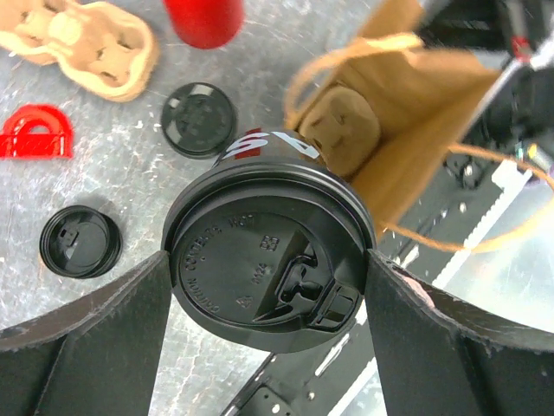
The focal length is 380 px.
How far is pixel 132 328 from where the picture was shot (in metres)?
0.098

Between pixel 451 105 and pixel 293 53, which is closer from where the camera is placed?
pixel 451 105

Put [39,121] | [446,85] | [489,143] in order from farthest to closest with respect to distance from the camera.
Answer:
[489,143] > [39,121] > [446,85]

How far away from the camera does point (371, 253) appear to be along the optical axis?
134 mm

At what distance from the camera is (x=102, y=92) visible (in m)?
0.453

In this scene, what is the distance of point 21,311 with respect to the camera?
51.4 centimetres

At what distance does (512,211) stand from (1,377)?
2.108 feet

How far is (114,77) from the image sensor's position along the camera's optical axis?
496 millimetres

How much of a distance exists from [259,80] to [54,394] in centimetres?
52.3

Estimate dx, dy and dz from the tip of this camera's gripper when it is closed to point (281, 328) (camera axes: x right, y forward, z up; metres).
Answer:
(0.006, 0.000, -0.029)

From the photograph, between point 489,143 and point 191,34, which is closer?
point 191,34

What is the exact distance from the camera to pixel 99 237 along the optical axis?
48.0cm

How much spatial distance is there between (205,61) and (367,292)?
48.6 centimetres

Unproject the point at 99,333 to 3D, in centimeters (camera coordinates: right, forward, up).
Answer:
(-3.8, 8.0, -2.7)

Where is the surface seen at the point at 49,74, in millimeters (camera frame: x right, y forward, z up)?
(-321, 521, 188)

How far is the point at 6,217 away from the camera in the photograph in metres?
0.514

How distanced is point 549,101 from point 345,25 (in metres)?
0.284

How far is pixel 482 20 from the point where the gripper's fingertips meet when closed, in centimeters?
23.3

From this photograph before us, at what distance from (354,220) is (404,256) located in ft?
1.443

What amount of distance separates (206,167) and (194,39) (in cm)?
17.6

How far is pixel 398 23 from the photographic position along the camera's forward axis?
0.289 metres

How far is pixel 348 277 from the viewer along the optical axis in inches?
5.62

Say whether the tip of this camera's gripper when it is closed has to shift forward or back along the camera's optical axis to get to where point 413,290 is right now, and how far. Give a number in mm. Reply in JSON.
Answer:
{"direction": "back", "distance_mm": 51}

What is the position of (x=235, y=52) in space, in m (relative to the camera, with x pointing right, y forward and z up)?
(-0.061, 0.538, 0.224)

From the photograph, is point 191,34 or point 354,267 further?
point 191,34

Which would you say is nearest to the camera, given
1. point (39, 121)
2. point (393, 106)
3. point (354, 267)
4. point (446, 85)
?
point (354, 267)

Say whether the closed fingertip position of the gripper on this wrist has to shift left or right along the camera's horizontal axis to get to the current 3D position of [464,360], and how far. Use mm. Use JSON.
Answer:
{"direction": "right", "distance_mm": 38}
